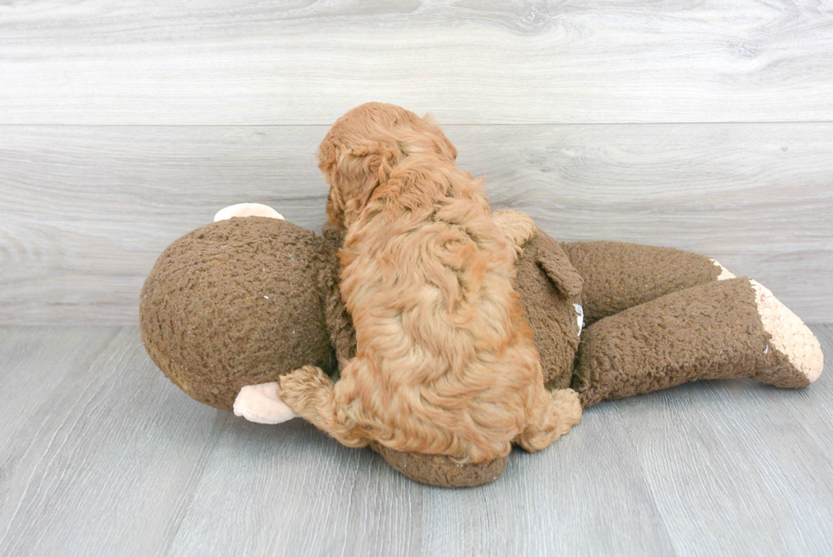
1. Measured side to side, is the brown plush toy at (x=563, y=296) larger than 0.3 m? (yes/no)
no
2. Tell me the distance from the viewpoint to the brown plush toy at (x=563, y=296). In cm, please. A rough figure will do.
72 cm
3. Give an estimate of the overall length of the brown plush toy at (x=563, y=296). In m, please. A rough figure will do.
0.59 m
